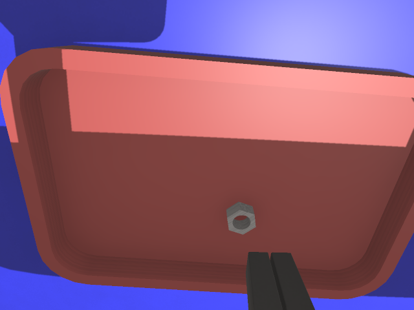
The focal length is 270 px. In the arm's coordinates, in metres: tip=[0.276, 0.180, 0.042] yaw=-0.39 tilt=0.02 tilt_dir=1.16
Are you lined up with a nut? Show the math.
Nut: pixel (243, 223)
Going straight down, the gripper lands at: (252, 203)
Offset right in the image ≈ -0.004 m
Offset up in the image ≈ -0.010 m
Image right, in the arm's axes = (cos(yaw), sin(yaw)) = (cos(-0.39), sin(-0.39)) = (0.925, -0.380)
Image up, in the arm's axes = (-sin(yaw), cos(yaw)) = (0.380, 0.925)
Move = offset right × image right + offset up × image up = -0.004 × (0.925, -0.380) + (-0.010) × (0.380, 0.925) = (-0.007, -0.008) m
Target = tip + move = (0.276, 0.180) + (-0.007, -0.008) = (0.269, 0.172) m
Distance to move = √((-0.007)² + (-0.008)²) = 0.011 m
Lined up (within 0.02 m)? 0.011 < 0.02, so yes
